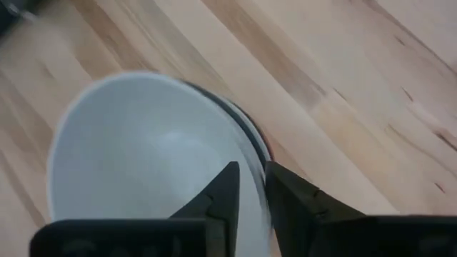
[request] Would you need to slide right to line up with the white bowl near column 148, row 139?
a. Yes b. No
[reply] b
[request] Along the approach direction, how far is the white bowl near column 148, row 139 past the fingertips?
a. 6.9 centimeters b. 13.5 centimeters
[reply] a
